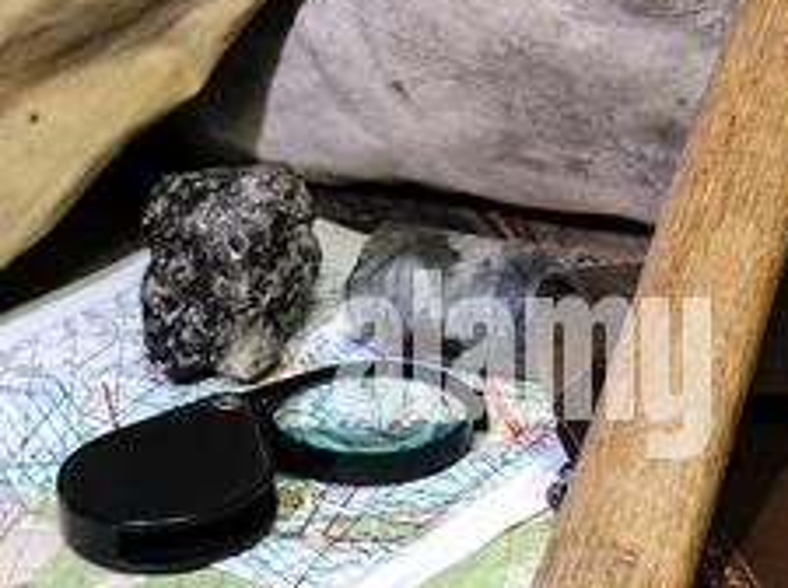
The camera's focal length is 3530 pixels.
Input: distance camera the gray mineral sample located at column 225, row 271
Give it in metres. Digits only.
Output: 0.94
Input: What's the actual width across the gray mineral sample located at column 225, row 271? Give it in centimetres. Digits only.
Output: 4
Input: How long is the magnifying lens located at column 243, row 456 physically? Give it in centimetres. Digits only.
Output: 11
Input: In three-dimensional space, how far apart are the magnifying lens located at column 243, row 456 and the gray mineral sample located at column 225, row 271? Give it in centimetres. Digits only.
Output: 8
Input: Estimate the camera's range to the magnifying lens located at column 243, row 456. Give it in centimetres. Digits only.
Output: 88
